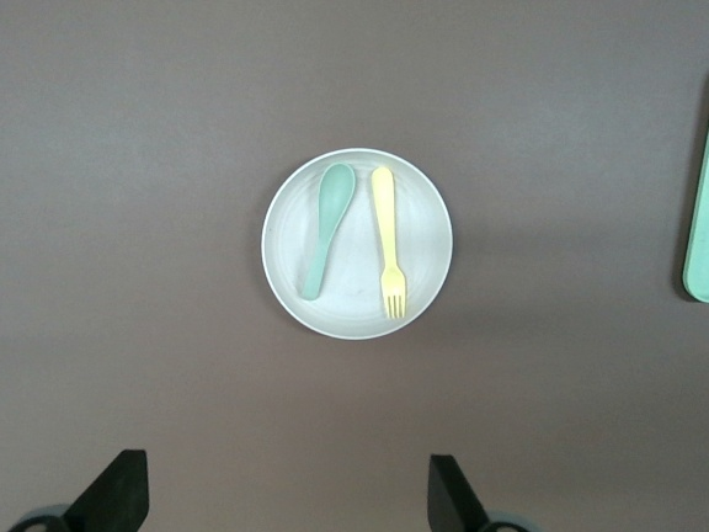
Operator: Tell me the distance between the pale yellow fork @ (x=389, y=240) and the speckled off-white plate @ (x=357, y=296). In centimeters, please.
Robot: 7.0 centimeters
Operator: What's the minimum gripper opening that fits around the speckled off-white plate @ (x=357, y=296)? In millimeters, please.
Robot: 203 millimeters
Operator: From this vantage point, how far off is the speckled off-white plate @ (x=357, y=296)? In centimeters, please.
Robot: 52.9 centimeters
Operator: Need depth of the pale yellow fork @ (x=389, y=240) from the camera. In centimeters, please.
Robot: 51.0 centimeters
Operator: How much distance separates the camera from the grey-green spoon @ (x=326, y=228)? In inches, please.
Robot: 19.8 inches
